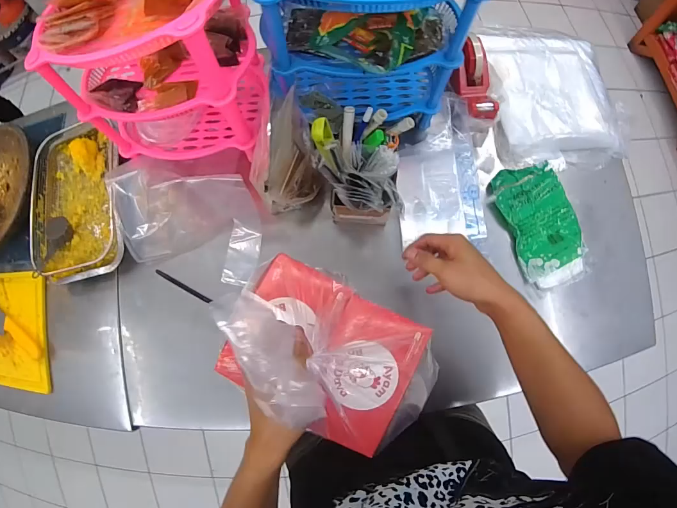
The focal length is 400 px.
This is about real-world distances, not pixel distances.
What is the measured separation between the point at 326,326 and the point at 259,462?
183mm

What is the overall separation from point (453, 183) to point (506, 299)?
26.4 cm

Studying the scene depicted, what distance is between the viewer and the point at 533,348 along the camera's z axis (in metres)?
0.39

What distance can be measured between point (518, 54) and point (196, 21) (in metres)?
0.64

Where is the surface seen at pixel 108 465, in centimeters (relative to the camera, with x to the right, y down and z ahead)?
(-109.4, 103.8, 143.9)

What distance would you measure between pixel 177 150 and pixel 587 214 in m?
0.75

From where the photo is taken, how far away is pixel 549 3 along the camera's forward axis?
1.67 m

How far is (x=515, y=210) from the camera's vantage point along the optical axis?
61.7 cm

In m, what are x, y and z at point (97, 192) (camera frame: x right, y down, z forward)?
(-0.465, -0.106, 0.648)

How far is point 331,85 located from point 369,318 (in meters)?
0.40

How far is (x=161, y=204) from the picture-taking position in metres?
0.64

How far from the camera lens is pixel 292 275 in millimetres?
492

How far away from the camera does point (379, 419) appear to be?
43.8 cm

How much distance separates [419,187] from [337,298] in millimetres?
247

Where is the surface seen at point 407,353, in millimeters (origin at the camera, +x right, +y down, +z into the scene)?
(82, 121, 459)

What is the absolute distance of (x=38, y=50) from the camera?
1.068 ft

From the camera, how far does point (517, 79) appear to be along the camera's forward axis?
65.0 centimetres

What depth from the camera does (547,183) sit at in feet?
2.02
